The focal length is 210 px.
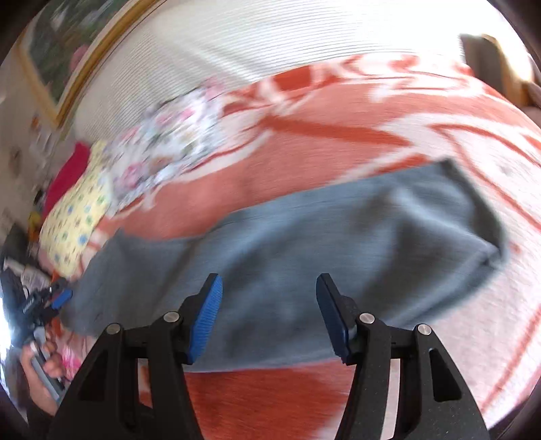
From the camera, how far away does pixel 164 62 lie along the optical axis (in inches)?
16.02

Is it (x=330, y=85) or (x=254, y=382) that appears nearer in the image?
(x=254, y=382)

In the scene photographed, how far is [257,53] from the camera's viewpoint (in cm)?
41.3

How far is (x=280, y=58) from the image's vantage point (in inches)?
16.56

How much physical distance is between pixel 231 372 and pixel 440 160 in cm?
32.8

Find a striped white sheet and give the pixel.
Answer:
(271, 43)

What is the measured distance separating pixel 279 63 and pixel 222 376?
0.636 metres

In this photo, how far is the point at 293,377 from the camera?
0.132m

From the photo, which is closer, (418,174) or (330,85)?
(418,174)

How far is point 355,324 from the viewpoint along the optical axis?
70 mm

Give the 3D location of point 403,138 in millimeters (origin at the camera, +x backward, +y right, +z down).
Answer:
(-224, 187, -116)

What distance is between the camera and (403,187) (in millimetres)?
178

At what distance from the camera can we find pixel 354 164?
0.789 feet

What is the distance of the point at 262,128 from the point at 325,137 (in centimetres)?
16.5

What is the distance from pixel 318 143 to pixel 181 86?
1.551 ft

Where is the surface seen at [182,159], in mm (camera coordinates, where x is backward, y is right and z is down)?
(-467, -211, -157)

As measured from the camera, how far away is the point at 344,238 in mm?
170
